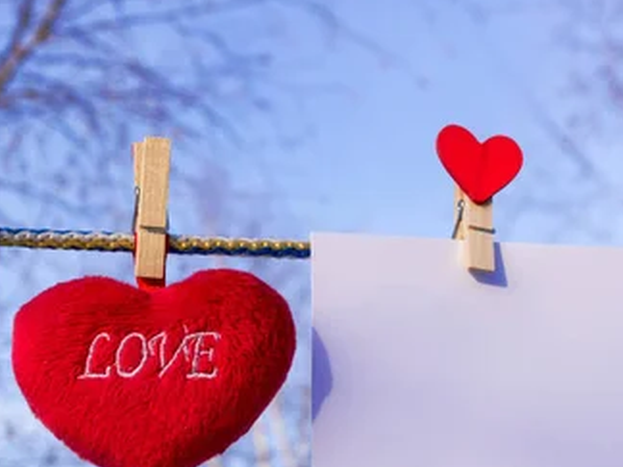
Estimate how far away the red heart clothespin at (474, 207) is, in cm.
46.2
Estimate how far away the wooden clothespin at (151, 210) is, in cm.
45.0
